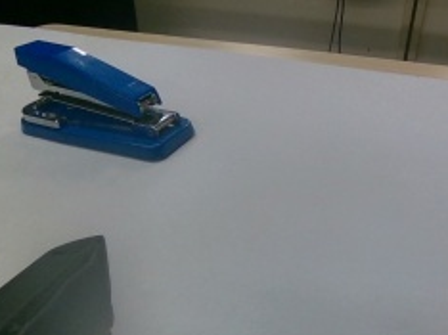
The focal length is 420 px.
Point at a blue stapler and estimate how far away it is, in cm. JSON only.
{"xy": [92, 111], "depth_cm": 29.2}
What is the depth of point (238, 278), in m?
0.19
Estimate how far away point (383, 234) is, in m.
0.21
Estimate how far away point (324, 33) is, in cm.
142.1
